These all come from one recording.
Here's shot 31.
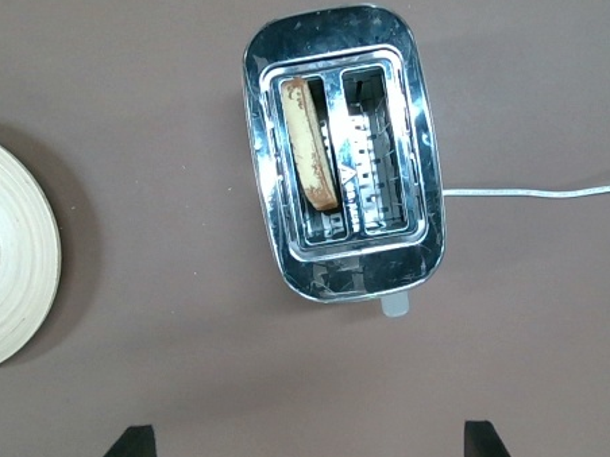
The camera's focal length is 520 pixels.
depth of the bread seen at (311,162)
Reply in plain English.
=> Relative to the camera, the bread seen at (311,162) sits at a depth of 42.2cm.
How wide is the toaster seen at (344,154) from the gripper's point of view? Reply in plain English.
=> The width across the toaster seen at (344,154) works out to 15.5cm.
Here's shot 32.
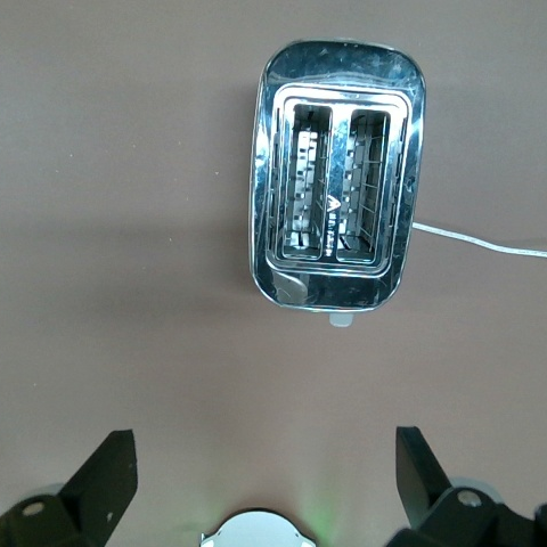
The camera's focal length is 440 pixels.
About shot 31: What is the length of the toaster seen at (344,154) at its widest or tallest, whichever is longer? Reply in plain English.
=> Measured end to end, the toaster seen at (344,154) is approximately 24.4cm.
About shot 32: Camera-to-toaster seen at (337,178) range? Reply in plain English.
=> The toaster seen at (337,178) lies at roughly 40.6cm from the camera.
